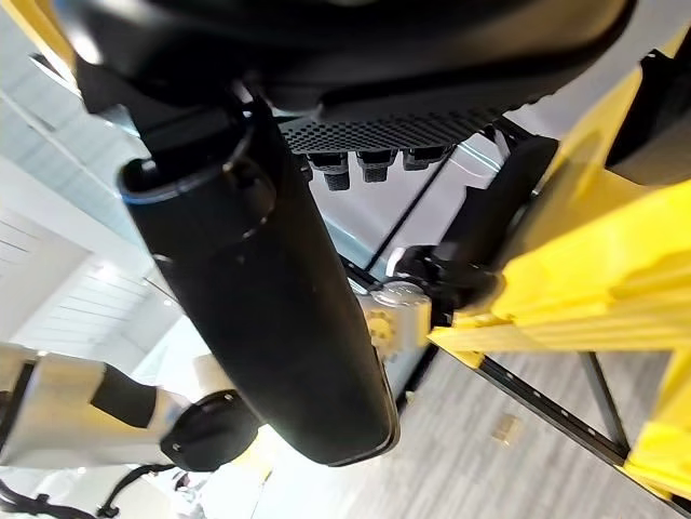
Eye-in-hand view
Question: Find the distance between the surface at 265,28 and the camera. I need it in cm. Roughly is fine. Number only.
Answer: 4

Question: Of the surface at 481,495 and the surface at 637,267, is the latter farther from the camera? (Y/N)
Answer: N

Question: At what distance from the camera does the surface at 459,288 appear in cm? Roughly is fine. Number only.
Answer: 41

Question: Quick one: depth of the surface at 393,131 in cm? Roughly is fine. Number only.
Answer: 6

